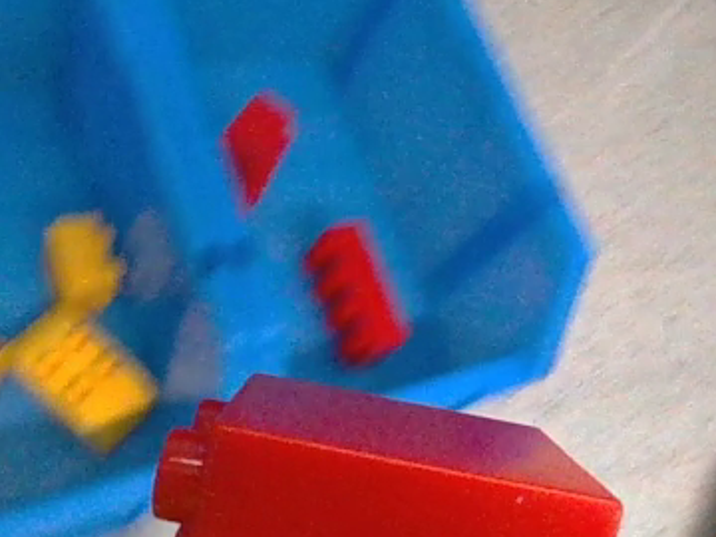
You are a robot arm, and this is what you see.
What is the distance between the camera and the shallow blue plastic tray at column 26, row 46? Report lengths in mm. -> It's about 338 millimetres away.
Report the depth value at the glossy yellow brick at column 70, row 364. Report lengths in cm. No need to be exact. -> 31 centimetres.
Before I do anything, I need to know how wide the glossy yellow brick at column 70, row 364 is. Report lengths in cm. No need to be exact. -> 4 centimetres wide.
